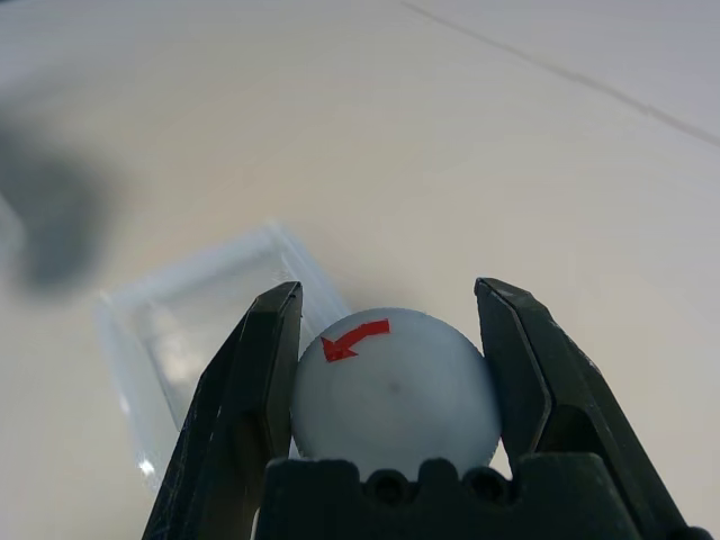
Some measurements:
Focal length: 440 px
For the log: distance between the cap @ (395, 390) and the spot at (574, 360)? 37 mm
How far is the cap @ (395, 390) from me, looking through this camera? 97 mm
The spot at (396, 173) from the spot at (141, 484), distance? 264 mm
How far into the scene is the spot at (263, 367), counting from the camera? 86 mm
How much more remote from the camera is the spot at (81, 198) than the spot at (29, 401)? 108 mm
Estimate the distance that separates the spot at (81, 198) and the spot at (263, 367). 325 mm
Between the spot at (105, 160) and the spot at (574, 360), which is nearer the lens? the spot at (574, 360)
